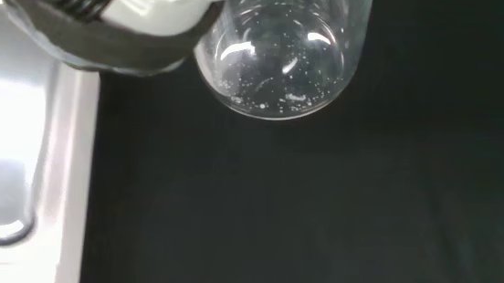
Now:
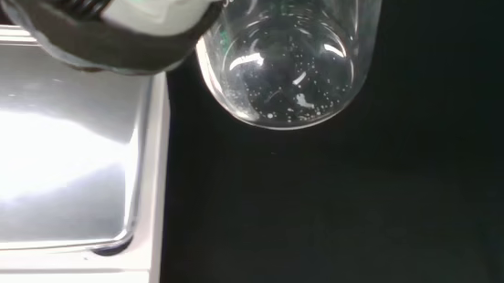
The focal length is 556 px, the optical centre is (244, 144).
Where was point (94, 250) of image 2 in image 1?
out of view
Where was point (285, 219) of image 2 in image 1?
[222, 195]
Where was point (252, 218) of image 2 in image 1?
[186, 196]
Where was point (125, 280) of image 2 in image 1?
[27, 275]
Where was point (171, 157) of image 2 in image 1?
[97, 132]
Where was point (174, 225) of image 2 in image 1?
[100, 206]
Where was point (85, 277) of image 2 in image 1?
out of view
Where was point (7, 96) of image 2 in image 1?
out of view
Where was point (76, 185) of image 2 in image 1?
out of view
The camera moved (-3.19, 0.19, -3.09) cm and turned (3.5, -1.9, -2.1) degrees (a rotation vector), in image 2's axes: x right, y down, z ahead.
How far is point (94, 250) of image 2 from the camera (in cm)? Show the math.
Same point in image 1: out of view, so can't triangulate
Estimated depth: about 28.4 cm
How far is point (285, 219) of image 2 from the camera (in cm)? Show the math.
Same point in image 1: (222, 195)
Lens distortion: small
Corrected for the turn = (222, 195) rotated by (-3.5, 1.9, 2.1) degrees = (238, 229)
Disparity in x = 238 - 285 = -47 px
Pixels from centre = 238 - 244 = -6 px
Depth = (focal length * move right - pixels from centre * move ahead) / disparity = (556 * (-3.19) - (-6) * (-3.09)) / (-47) = (-1773.64 - 18.54) / (-47) = -1792.18 / (-47) = 38.1 cm
